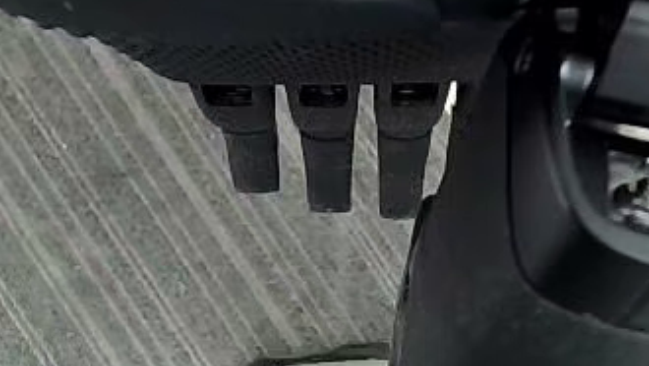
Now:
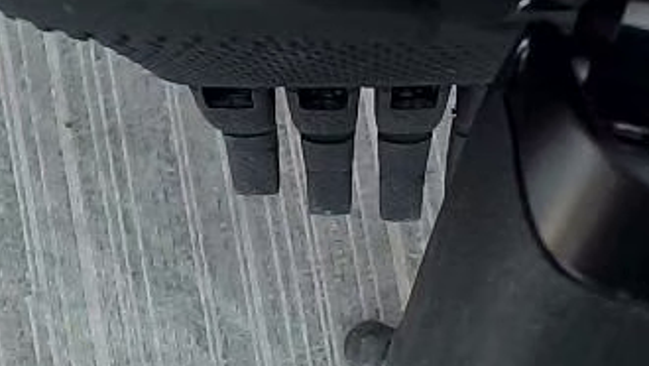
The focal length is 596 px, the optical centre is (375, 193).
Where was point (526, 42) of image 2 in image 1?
on the gripper
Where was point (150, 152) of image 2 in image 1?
out of view
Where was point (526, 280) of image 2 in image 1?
on the gripper
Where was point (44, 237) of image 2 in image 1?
out of view
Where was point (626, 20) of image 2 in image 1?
on the gripper
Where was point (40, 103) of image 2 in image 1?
out of view
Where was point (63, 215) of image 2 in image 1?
out of view
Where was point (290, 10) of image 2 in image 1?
on the gripper
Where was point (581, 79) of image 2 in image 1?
on the gripper
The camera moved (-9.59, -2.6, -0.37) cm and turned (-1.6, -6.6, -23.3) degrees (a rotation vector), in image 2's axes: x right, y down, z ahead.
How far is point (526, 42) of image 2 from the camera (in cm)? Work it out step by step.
In image 1: it moves with the camera, so can't triangulate
Estimated depth ≈ 6.3 cm
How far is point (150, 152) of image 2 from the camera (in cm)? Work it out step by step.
In image 1: out of view, so can't triangulate
Estimated depth ≈ 59.8 cm
